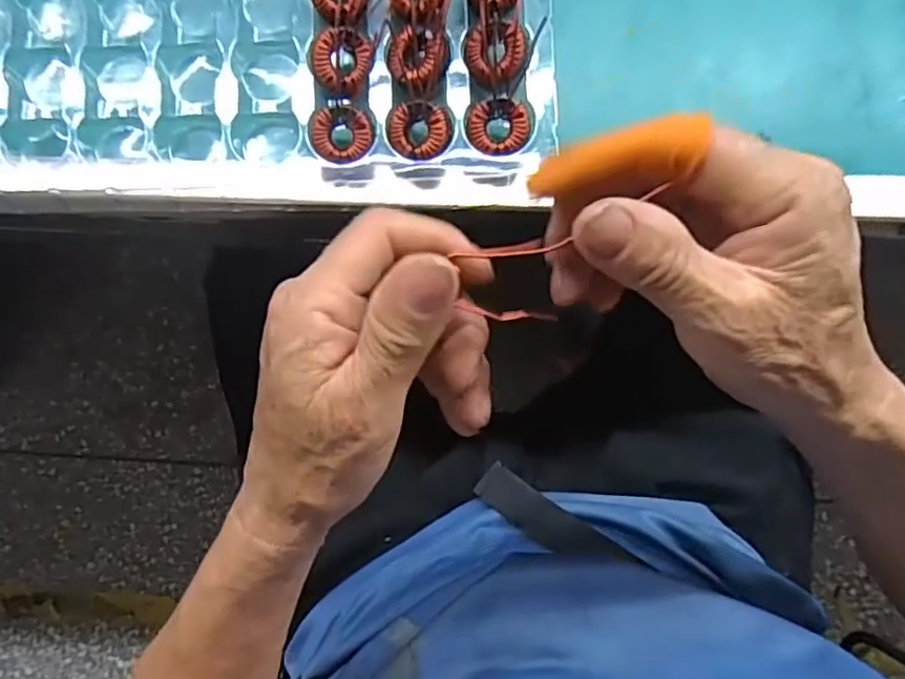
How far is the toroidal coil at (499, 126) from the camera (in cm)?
27.5
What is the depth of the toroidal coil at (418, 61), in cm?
28.5
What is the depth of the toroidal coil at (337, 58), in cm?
28.4
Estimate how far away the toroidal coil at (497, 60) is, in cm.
27.8
